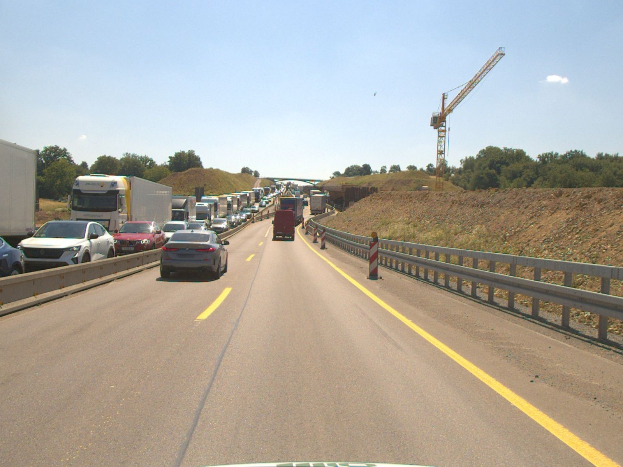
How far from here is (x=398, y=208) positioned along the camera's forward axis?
225ft

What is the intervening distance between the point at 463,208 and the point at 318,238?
1351 cm

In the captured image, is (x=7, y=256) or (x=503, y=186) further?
(x=503, y=186)

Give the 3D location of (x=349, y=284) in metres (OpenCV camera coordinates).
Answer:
(1.10, 1.41, 18.28)

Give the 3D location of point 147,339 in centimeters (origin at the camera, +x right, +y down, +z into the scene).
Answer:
(-229, 141, 874)

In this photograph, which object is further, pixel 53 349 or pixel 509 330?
pixel 509 330

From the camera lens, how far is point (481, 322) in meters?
11.3

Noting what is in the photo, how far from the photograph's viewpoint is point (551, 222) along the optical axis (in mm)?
30061

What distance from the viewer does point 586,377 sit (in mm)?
7119

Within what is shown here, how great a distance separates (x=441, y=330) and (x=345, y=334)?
171cm

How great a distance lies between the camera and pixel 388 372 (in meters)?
6.97

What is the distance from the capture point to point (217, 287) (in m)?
16.4

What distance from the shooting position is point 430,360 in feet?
25.3

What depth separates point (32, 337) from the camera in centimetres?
854

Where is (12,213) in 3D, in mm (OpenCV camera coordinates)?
(-9567, -606, 19865)

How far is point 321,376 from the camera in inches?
264

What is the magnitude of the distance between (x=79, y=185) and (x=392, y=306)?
2400 cm

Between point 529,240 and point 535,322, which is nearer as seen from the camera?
point 535,322

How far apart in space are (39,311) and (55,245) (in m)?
6.26

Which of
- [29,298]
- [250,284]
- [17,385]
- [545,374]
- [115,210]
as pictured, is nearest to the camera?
[17,385]

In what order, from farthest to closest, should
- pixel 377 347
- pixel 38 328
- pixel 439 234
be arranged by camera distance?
pixel 439 234 > pixel 38 328 > pixel 377 347

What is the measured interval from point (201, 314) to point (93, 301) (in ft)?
9.71

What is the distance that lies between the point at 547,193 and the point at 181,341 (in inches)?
1212
